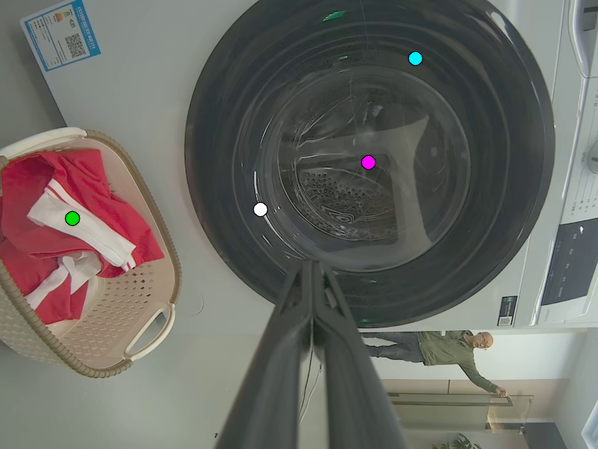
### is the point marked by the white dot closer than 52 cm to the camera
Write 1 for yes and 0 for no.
1

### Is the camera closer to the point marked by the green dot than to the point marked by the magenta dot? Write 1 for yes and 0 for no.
1

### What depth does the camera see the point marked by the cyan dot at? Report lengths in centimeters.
28.8

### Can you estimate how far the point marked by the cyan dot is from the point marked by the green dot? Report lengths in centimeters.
36.9

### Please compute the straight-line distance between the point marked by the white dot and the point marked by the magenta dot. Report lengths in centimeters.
14.9

